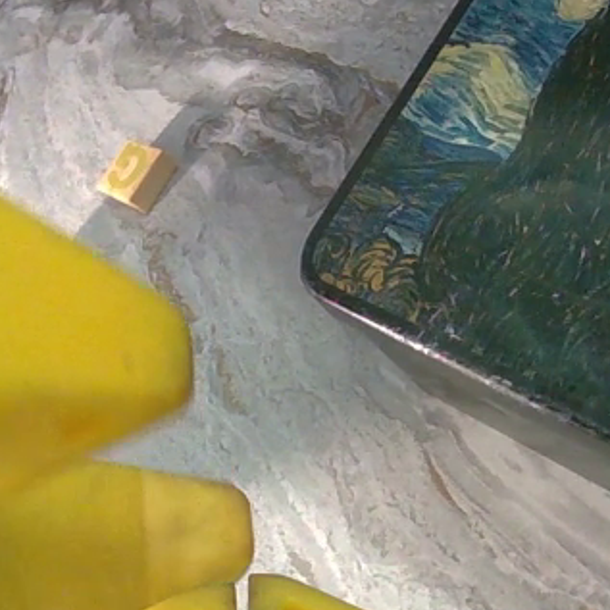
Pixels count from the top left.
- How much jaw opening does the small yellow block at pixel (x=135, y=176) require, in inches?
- 1.2 in
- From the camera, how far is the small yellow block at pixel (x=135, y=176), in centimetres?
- 36.9 cm
